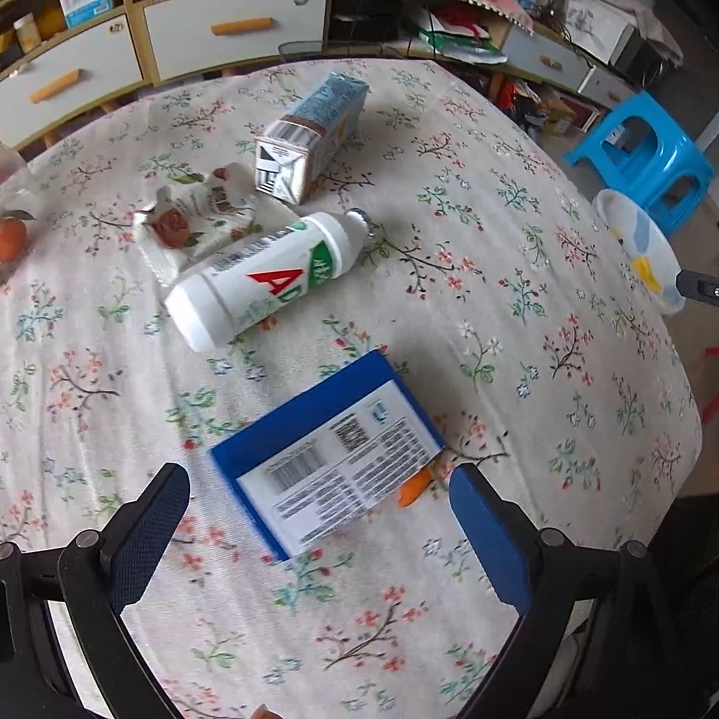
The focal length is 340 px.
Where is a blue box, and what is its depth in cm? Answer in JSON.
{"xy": [328, 457], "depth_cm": 13.8}
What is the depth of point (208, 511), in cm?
15.0
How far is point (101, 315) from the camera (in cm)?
17.5
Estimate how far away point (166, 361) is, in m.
0.17
